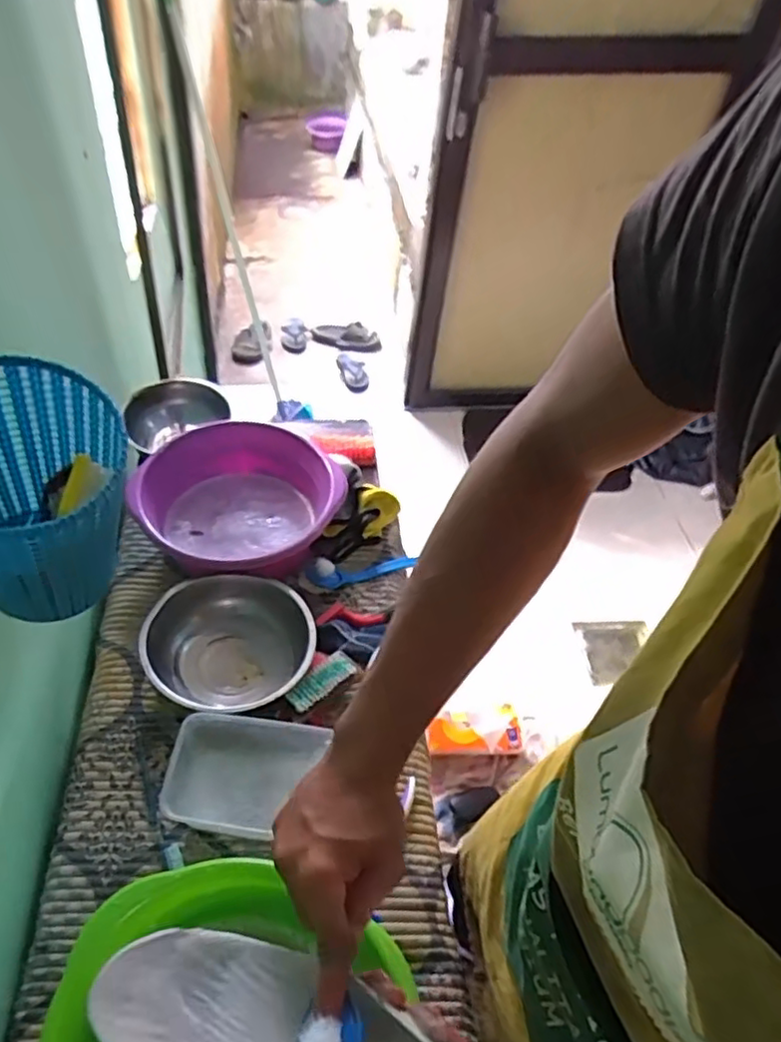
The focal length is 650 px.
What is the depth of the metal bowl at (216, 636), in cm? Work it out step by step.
Opposite edges: (138, 643), (316, 643)
Actual span ~ 21.4 cm
Span in pixels = 316 - 138 = 178 px
Depth = focal length * actual span / span in pixels = 650 * 21.4 / 178 = 78.1 cm
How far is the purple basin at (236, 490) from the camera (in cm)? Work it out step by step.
Opposite edges: (126, 498), (345, 498)
Actual span ~ 30.4 cm
Span in pixels = 345 - 126 = 219 px
Depth = focal length * actual span / span in pixels = 650 * 30.4 / 219 = 90.2 cm
